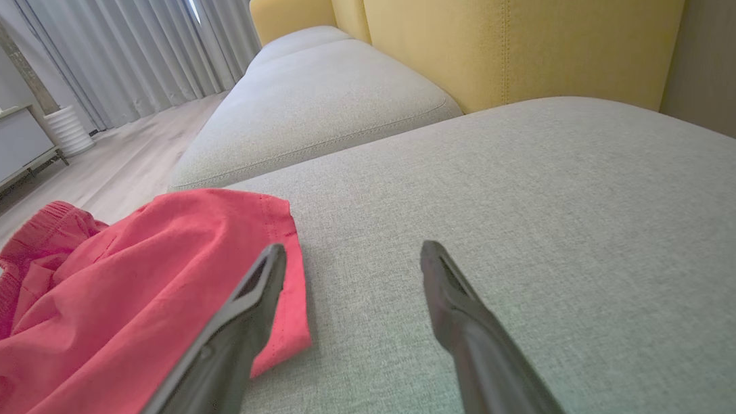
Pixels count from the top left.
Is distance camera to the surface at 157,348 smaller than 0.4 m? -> yep
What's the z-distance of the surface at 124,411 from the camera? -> 0.140 m
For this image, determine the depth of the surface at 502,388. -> 0.062 m
